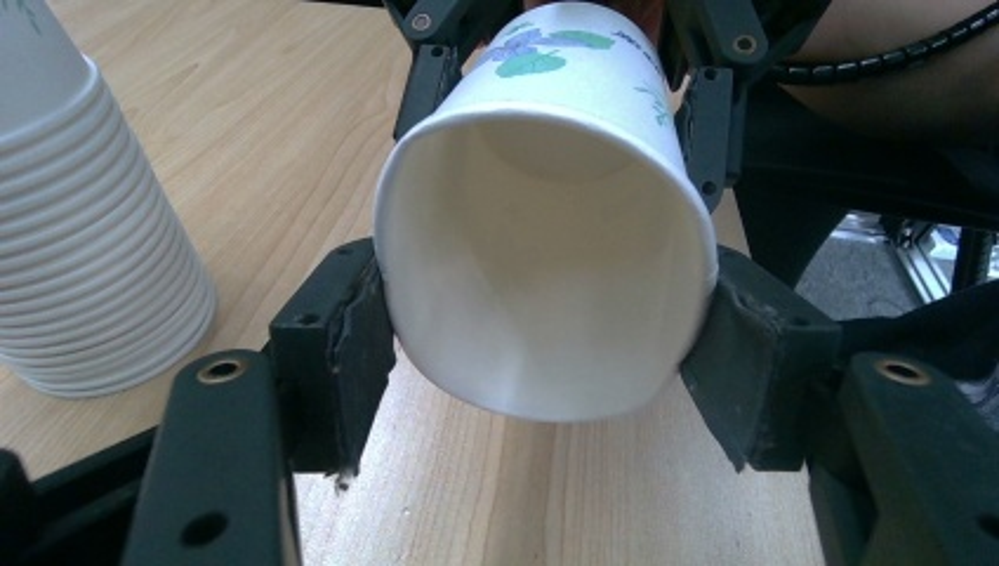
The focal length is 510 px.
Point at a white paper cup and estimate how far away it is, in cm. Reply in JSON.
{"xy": [545, 234], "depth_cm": 11.9}
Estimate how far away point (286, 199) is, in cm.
27.4
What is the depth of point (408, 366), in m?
0.20
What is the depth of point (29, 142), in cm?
13.3
